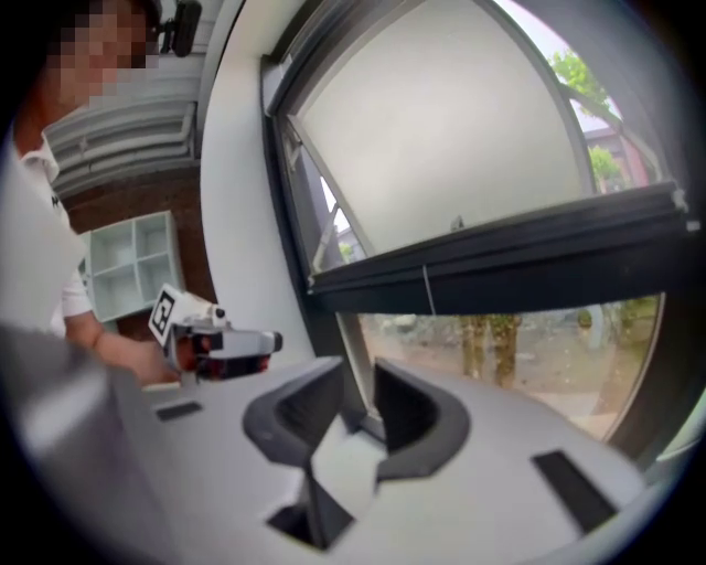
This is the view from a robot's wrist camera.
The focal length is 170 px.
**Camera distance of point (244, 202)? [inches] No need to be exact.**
Close to 19 inches.

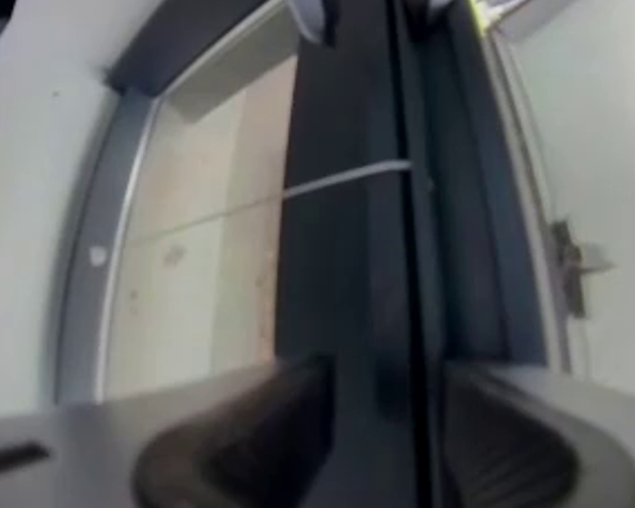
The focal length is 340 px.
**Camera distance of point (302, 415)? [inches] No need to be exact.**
Close to 4 inches.

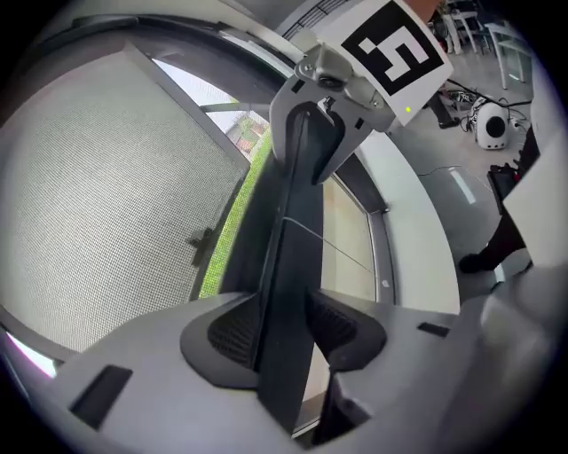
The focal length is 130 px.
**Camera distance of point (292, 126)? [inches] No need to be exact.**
Close to 5 inches.

